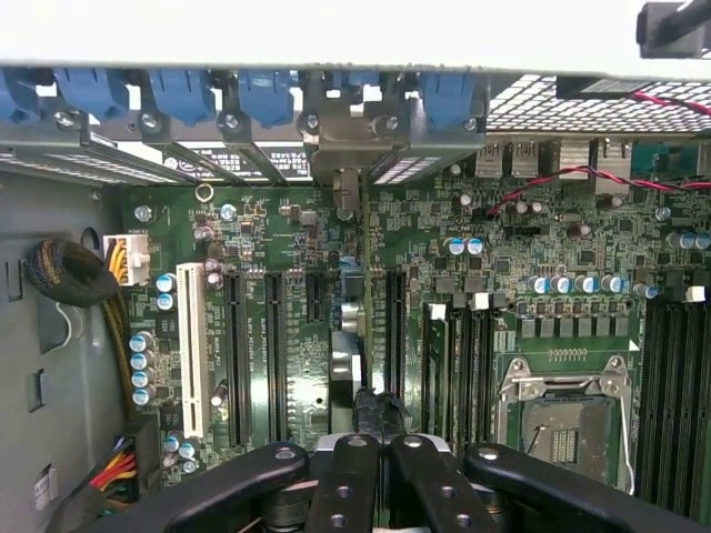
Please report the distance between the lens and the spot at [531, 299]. 9.1 inches.
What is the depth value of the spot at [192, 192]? 8.5 inches.
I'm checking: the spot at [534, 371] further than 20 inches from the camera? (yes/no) No.
